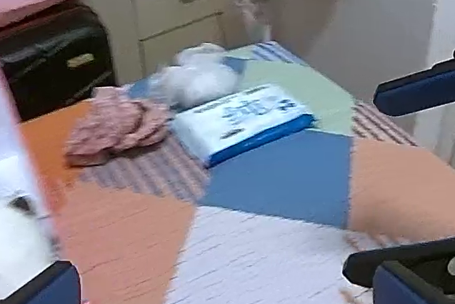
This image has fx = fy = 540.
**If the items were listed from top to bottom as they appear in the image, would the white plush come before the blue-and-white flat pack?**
no

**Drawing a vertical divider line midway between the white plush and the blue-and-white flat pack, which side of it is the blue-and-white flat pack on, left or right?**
right

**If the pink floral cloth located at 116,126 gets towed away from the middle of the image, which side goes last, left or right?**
right

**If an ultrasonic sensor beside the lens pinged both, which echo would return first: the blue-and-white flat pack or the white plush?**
the white plush

